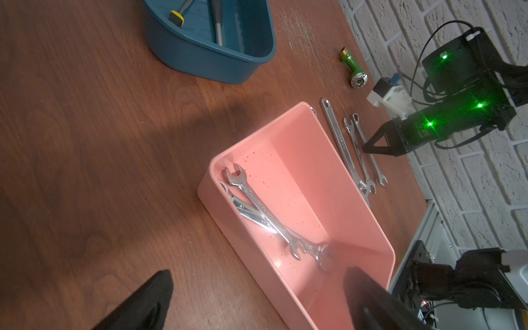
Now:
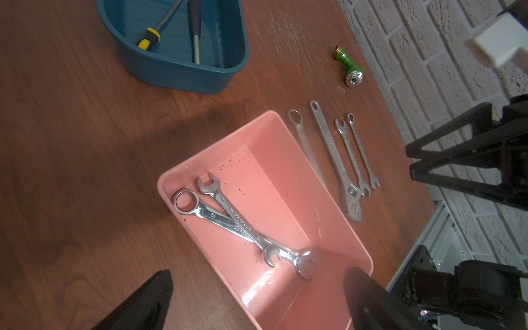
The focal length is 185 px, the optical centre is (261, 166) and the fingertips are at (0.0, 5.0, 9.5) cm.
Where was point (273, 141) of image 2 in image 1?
[302, 133]
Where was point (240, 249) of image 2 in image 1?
[267, 242]
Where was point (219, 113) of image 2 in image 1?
[240, 105]
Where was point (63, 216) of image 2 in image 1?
[89, 205]
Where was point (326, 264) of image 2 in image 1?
[344, 258]
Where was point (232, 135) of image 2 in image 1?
[270, 124]
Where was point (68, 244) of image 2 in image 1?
[96, 235]
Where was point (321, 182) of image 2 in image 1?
[348, 175]
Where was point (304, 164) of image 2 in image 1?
[332, 156]
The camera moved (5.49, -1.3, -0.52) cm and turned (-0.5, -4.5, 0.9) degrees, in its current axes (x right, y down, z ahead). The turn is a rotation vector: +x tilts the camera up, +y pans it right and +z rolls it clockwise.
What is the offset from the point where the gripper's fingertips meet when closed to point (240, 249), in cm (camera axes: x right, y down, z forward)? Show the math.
Match in image 1: (267, 242)
Lens distortion: small
Without the rotation = (267, 242) rotated by (0.5, 4.5, -0.9) degrees = (283, 240)
Disparity in x = 283 − 240 = 43 px
Pixels from centre = 283 − 261 = 22 px
Depth = (focal length × move right − pixels from centre × move ahead) / disparity = (185 × 5.49 − 22 × (-0.52)) / 43 = (1015.65 − (-11.44)) / 43 = 1027.09 / 43 = 23.9 cm
Right of the camera ≈ -2.7 cm
Down from the camera ≈ 10.1 cm
From the fingertips = (right, down, depth) − fingertips = (-2.7, 10.1, 23.9) − (0.0, 5.0, 9.5) = (-2.7, 5.1, 14.4) cm
Between the fingers? no
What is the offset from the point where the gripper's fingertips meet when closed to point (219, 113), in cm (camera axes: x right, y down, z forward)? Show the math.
Match in image 1: (240, 105)
Lens distortion: small
Without the rotation = (240, 105) rotated by (0.5, 4.5, -0.9) degrees = (254, 104)
Disparity in x = 254 − 219 = 35 px
Pixels from centre = 254 − 261 = -7 px
Depth = (focal length × move right − pixels from centre × move ahead) / disparity = (185 × 5.49 − (-7) × (-0.52)) / 35 = (1015.65 − 3.64) / 35 = 1012.01 / 35 = 28.9 cm
Right of the camera ≈ -6.7 cm
Down from the camera ≈ -7.6 cm
From the fingertips = (right, down, depth) − fingertips = (-6.7, -7.6, 28.9) − (0.0, 5.0, 9.5) = (-6.7, -12.6, 19.4) cm
Between the fingers? no
